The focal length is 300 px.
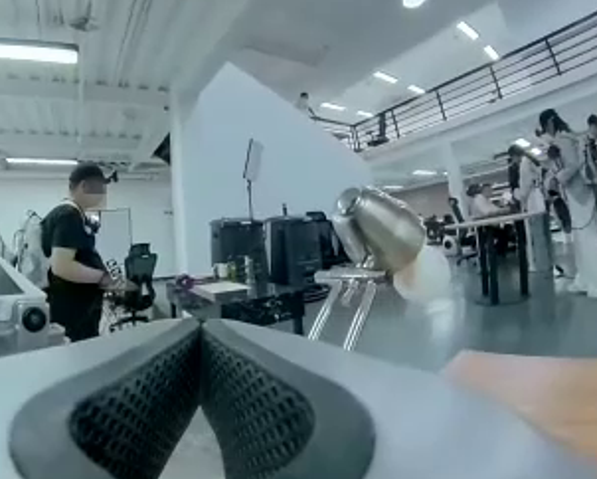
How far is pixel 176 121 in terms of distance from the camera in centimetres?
273.5

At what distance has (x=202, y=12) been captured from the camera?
177.6 centimetres

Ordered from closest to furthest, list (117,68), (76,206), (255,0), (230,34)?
(76,206), (255,0), (230,34), (117,68)

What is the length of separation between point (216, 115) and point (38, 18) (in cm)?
207.0

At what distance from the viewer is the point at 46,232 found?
1168 mm

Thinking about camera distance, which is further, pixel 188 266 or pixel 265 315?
pixel 188 266

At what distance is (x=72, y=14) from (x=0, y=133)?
2896mm

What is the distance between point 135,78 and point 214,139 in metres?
1.09

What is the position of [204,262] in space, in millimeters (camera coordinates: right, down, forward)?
(-903, 242, 2844)

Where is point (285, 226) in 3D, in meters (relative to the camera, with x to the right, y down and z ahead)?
(-0.147, -0.149, 3.579)

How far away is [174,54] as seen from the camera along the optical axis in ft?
7.27

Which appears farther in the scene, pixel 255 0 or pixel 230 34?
pixel 230 34

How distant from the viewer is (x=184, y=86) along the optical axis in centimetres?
248.1

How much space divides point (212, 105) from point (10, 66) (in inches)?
86.32

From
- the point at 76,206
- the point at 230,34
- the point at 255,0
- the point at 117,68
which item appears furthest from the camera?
the point at 117,68

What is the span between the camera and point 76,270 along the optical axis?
1175 mm

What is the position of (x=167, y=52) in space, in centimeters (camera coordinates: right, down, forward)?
(-111.8, -168.3, 215.7)

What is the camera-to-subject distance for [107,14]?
149.0 centimetres

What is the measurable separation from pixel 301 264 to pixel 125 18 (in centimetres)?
313.2

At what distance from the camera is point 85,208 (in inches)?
55.14

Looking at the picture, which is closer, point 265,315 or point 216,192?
point 265,315

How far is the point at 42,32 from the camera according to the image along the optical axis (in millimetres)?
1381

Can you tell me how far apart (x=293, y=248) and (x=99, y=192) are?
247.9 centimetres
